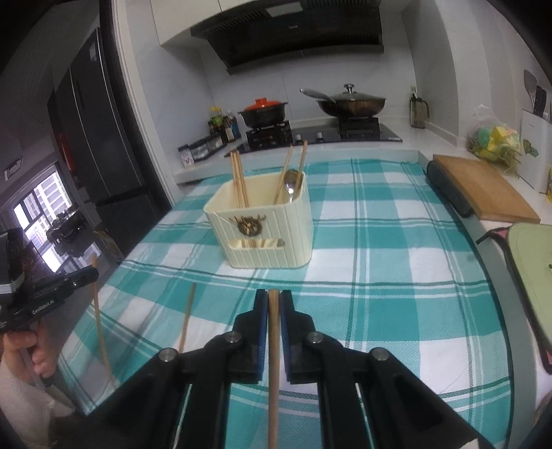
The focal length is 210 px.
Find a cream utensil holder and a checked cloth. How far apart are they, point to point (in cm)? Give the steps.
Cream utensil holder: at (282, 228), depth: about 30.5 cm
Checked cloth: at (393, 276), depth: about 28.7 cm
Offset in the image plane: about 18.8 cm
Depth offset = 30.5 - 28.7 = 1.8 cm
Distance = sqrt(offset in the image plane^2 + depth offset^2) = sqrt(18.8^2 + 1.8^2) = 18.9 cm
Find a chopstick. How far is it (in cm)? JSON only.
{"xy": [192, 289], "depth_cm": 36.7}
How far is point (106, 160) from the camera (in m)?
0.879
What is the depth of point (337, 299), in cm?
28.6
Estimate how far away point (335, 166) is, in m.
0.650
